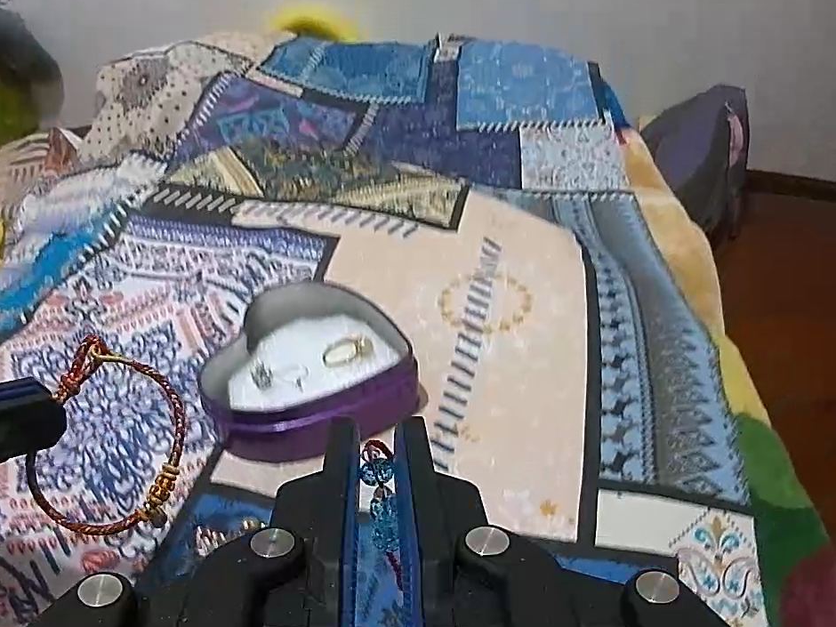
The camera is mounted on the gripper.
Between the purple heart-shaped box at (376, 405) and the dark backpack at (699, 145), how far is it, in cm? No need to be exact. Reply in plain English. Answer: approx 130 cm
